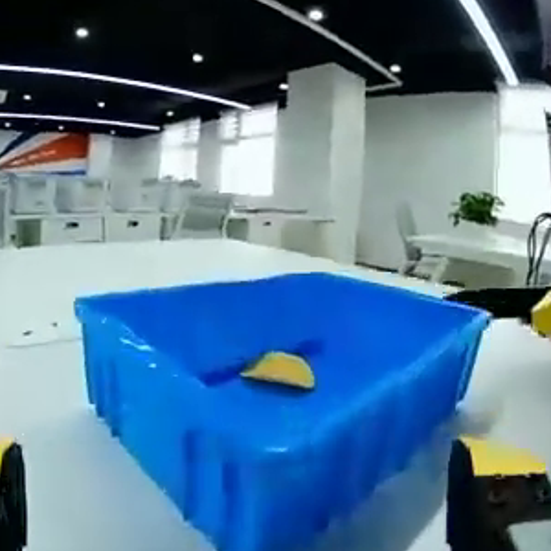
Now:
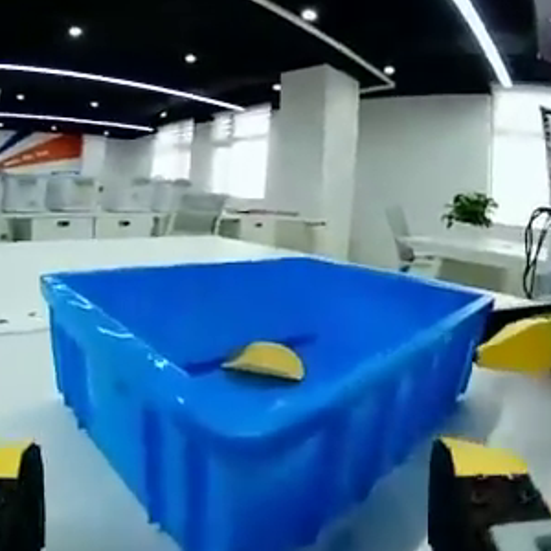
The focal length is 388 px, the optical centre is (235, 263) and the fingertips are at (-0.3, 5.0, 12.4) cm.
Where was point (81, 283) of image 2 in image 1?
[111, 306]
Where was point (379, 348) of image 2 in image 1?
[389, 362]
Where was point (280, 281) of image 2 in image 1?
[294, 296]
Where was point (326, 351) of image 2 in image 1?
[337, 362]
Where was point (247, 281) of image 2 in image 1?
[262, 297]
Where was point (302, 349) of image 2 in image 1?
[313, 359]
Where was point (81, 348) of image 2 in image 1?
[113, 364]
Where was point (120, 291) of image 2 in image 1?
[146, 310]
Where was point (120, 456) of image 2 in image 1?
[152, 462]
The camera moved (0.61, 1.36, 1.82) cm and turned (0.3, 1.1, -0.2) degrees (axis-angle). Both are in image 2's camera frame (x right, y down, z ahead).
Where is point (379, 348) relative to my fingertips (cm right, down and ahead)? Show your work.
Same point in image 1: (389, 362)
Lens distortion: too large to triangulate
Depth by eye ≈ 27.8 cm
Right of the camera ≈ 11.0 cm
Down from the camera ≈ 6.5 cm
From the fingertips = (right, down, depth) − fingertips = (11.0, 6.5, 27.8) − (-0.3, 5.0, 12.4) = (11.3, 1.5, 15.4) cm
Between the fingers? no
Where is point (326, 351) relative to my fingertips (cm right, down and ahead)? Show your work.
Same point in image 1: (337, 362)
Lens distortion: too large to triangulate
Depth by eye ≈ 30.1 cm
Right of the camera ≈ 7.3 cm
Down from the camera ≈ 7.1 cm
From the fingertips = (right, down, depth) − fingertips = (7.3, 7.1, 30.1) − (-0.3, 5.0, 12.4) = (7.6, 2.1, 17.7) cm
Between the fingers? no
